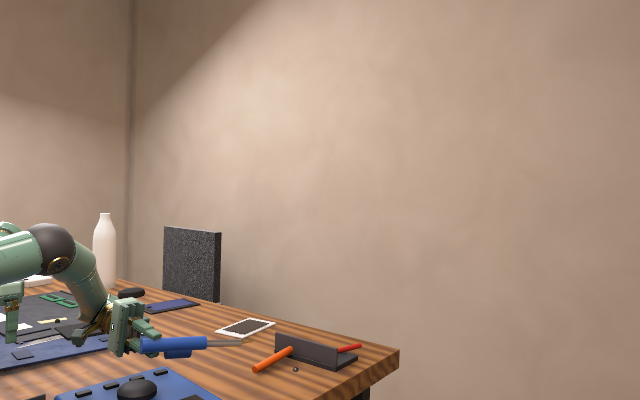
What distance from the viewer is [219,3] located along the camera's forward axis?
10.247 feet

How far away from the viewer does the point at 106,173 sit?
357.1cm

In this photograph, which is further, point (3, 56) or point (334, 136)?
point (3, 56)

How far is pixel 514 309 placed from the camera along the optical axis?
206.6 cm

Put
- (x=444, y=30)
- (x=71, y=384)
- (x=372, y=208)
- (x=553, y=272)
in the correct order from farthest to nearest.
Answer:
1. (x=372, y=208)
2. (x=444, y=30)
3. (x=553, y=272)
4. (x=71, y=384)

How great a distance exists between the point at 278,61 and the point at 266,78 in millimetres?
129

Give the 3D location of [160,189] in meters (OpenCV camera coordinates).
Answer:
(-1.163, -0.077, 3.494)

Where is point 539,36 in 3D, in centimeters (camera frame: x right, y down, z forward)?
(91.8, -68.4, 200.3)

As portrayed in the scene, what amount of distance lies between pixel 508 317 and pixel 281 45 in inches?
75.26

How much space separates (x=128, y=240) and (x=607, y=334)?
3216 millimetres

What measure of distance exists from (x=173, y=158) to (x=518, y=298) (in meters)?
2.433

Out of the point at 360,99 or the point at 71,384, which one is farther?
the point at 360,99

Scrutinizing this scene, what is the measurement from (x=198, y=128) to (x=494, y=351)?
227.1cm

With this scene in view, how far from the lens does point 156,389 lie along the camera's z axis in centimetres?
102.4

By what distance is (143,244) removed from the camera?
3.617 m

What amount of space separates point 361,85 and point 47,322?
1.762 metres

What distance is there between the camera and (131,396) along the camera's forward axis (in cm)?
98.3

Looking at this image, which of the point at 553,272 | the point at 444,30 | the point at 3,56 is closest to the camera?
the point at 553,272

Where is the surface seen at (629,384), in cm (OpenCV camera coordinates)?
(117.9, 70.3, 182.5)

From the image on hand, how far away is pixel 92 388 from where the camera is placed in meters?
1.045

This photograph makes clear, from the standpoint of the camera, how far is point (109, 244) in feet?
7.124

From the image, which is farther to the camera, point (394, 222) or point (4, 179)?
point (4, 179)

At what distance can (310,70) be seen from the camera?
269.7cm
